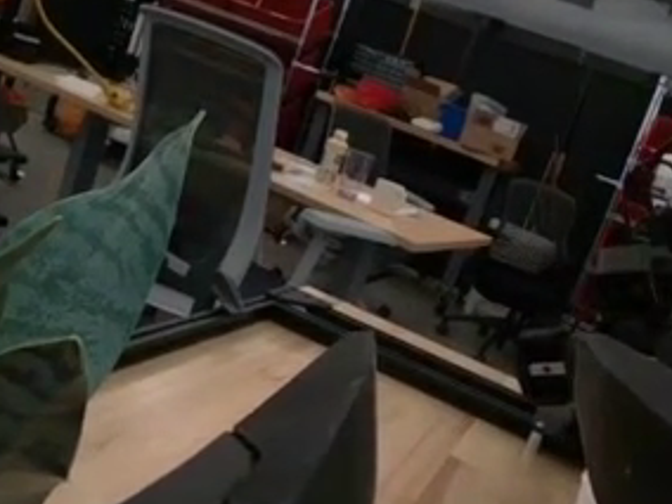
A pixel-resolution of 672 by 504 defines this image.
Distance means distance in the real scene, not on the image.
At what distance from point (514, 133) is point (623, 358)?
14.668 feet

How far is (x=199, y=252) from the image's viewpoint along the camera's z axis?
186.1cm

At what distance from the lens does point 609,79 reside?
4.58m

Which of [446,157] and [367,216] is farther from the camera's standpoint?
[446,157]

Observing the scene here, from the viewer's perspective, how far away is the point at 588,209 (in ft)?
14.55

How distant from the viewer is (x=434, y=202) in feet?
14.78

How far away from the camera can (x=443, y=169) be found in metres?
4.52

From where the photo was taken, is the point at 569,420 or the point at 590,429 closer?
the point at 590,429

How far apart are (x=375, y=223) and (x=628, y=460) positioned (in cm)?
206.6

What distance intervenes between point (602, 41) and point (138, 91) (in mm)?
3828

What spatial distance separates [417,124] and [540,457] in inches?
152.68

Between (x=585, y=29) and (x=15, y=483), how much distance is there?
5.36 meters

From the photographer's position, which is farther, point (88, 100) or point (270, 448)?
point (88, 100)

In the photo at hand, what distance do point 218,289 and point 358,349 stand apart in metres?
0.72

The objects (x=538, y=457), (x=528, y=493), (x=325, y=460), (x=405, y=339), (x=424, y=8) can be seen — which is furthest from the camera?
(x=424, y=8)

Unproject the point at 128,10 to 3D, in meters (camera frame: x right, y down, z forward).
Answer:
(-0.875, -1.032, 3.355)

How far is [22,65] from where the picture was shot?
2956mm

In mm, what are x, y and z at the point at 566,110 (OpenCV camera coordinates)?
(1433, -879, 4622)

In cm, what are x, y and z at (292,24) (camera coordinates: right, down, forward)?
(-27.1, -147.0, 499.3)

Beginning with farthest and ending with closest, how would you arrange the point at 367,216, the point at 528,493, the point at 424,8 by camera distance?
1. the point at 424,8
2. the point at 367,216
3. the point at 528,493

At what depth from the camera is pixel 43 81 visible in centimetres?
278.3

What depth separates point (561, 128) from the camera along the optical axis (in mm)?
4606

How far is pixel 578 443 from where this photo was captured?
743 mm
